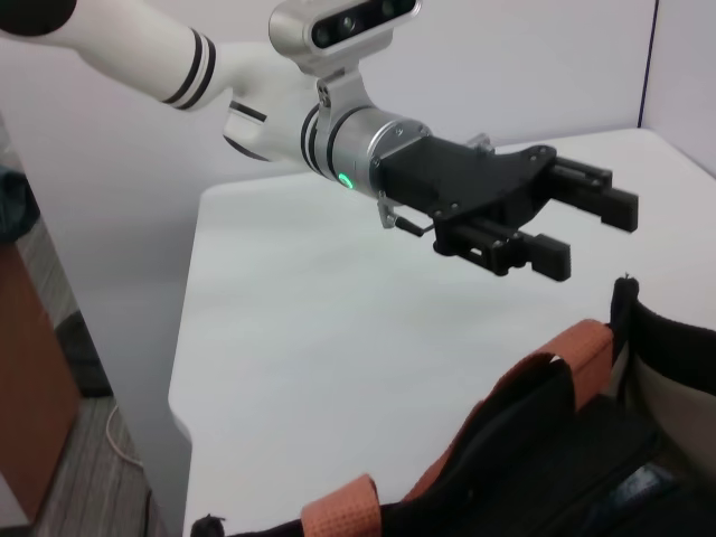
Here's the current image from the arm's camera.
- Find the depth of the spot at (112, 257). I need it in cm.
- About 92.0 cm.
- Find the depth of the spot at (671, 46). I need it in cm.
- About 81.0 cm.
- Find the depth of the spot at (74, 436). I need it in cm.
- About 164.9 cm.
